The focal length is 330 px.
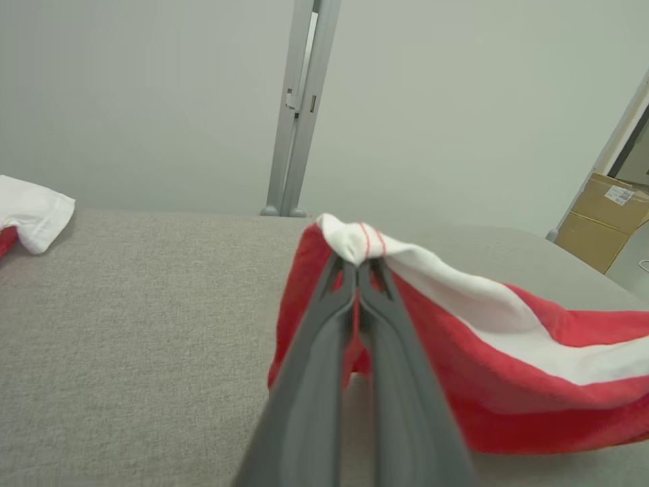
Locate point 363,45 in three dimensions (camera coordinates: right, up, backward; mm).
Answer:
(78, 397, -639)

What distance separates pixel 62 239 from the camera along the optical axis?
0.329 meters

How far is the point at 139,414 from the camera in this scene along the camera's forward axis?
20.6 centimetres

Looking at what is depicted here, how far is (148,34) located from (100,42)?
0.076 metres

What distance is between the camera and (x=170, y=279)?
0.306 meters

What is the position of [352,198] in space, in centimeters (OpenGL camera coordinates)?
(7.2, 11.5, -82.6)

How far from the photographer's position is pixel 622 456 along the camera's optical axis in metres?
0.255

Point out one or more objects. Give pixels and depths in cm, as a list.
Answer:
- cardboard box [608,216]: 124.0 cm

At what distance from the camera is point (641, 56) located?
84.2 cm

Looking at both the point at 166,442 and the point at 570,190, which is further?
the point at 570,190

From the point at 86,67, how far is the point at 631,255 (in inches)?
118.94

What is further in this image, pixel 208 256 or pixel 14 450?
pixel 208 256

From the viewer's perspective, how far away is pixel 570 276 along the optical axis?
52.4cm

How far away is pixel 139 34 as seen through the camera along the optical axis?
1.762ft

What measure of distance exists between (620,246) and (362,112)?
4.243 ft

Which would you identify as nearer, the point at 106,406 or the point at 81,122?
the point at 106,406

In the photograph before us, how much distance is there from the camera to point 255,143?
0.686 meters

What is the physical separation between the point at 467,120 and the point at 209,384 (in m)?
0.824
